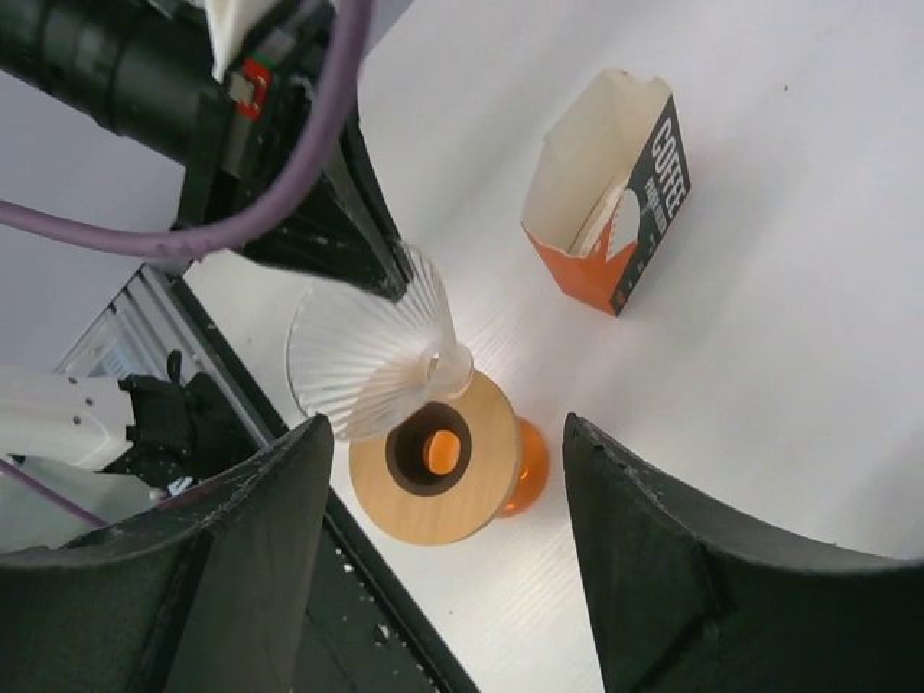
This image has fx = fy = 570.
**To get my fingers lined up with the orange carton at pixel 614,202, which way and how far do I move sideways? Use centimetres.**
right by 11cm

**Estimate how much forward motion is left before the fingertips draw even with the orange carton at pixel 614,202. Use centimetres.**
24cm

